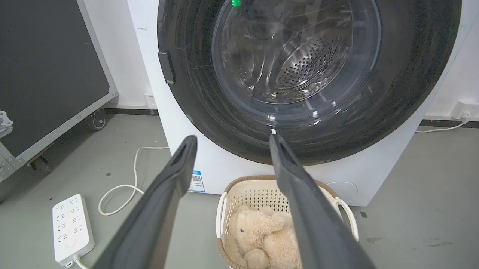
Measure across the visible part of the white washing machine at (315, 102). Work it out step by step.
True size ≈ 59.5 cm
Edge pixels: (156, 102), (430, 102)
Size in pixels = 430 - 156 = 274 px
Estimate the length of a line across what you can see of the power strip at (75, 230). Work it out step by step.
True size ≈ 11.3 cm
Edge pixels: (53, 235), (90, 227)
Size in pixels = √((90 - 53)² + (235 - 227)²) = 38 px
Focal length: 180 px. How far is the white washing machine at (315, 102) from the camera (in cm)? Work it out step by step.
Depth = focal length · true size / size in pixels = 180 · 59.5 / 274 = 39.1 cm
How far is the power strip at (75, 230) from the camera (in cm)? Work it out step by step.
Depth = focal length · true size / size in pixels = 180 · 11.3 / 38 = 53.5 cm
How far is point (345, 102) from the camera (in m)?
0.377
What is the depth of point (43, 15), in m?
0.665
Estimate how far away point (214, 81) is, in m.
0.399
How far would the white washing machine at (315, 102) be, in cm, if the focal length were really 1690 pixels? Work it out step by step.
Depth = focal length · true size / size in pixels = 1690 · 59.5 / 274 = 367.0 cm
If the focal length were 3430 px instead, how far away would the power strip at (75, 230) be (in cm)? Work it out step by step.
Depth = focal length · true size / size in pixels = 3430 · 11.3 / 38 = 1020.0 cm
